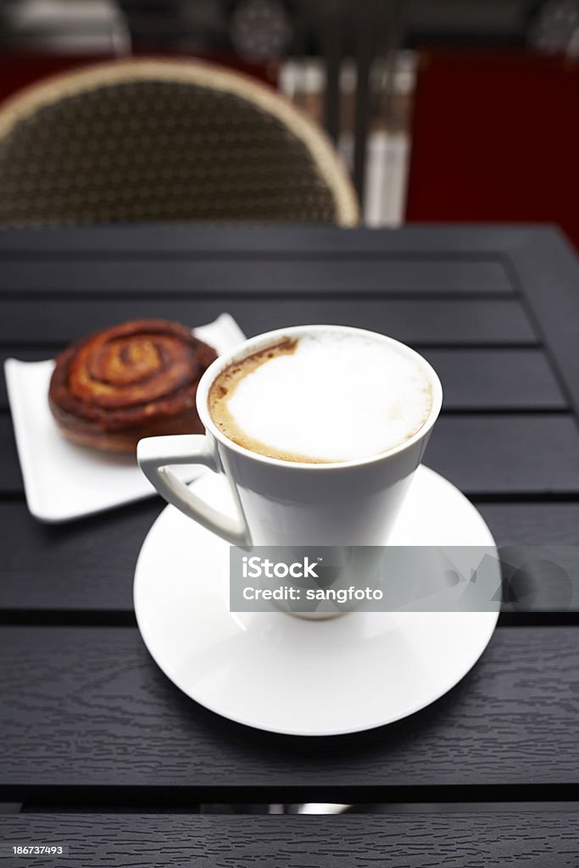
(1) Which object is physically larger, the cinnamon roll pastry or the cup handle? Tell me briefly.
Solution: It'd be the cinnamon roll pastry.
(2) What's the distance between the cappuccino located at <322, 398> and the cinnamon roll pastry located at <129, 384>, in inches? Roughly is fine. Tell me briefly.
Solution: It comes to 6 inches.
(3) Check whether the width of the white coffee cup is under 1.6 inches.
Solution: no
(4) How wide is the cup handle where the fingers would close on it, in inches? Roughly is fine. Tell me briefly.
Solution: 1 inch, roughly.
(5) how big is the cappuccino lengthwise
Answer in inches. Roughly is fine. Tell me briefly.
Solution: Somewhere around 3 inches.
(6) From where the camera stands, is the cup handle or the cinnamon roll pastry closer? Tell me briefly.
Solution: The closer one is the cup handle.
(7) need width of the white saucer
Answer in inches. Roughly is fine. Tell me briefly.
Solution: Around 6 inches across.
